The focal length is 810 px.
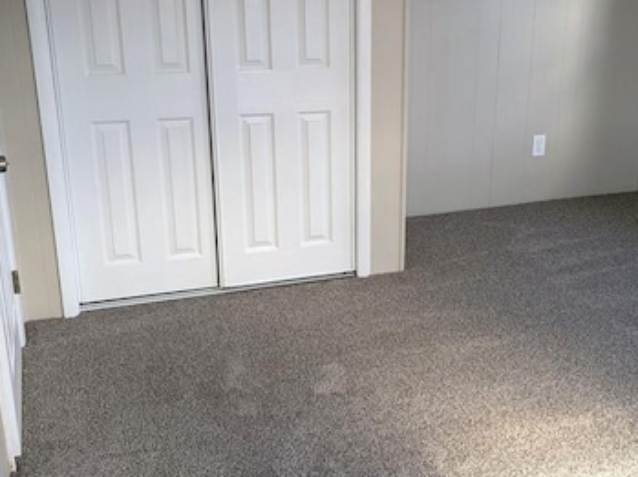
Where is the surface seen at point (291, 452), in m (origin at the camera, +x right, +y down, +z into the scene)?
(-0.08, 0.63, 2.43)

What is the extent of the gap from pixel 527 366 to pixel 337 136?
1.24m

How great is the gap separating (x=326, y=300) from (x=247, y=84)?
95 cm

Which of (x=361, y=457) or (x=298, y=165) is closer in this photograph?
(x=361, y=457)

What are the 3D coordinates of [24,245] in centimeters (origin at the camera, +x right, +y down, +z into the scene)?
(-112, 3, 323)

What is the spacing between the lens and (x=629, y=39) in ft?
14.6

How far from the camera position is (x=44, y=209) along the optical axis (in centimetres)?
320

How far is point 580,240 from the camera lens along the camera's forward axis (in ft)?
13.3

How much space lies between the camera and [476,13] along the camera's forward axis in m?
4.17

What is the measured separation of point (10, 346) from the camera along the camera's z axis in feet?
8.19

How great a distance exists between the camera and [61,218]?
3.22 metres

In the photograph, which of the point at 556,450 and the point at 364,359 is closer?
the point at 556,450

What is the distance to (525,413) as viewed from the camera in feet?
8.52

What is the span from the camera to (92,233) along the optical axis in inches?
130

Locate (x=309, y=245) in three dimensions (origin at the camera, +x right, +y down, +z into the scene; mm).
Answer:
(-36, 31, 3584)

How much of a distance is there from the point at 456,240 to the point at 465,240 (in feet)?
0.15

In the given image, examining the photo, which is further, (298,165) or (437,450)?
(298,165)

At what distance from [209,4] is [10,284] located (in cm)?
124

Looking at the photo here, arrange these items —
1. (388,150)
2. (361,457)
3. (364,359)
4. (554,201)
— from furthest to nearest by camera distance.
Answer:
1. (554,201)
2. (388,150)
3. (364,359)
4. (361,457)

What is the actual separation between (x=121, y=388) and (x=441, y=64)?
7.78 ft

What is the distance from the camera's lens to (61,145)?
314 cm

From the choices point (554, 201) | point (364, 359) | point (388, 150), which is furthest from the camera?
point (554, 201)

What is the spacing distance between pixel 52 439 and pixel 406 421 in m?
1.08
